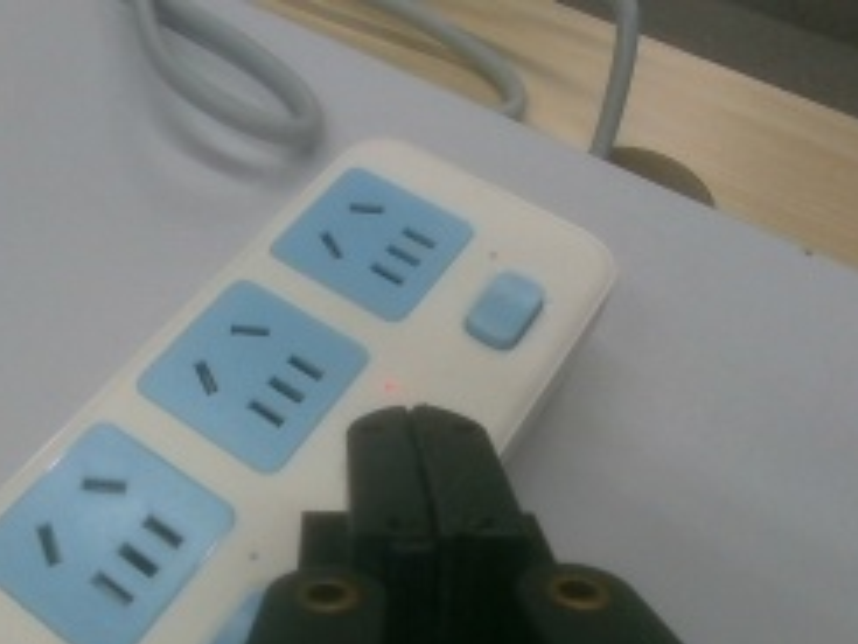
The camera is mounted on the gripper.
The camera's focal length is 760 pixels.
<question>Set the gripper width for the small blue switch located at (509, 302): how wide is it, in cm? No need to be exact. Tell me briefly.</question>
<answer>Width-wise, the small blue switch located at (509, 302) comes in at 1 cm.</answer>
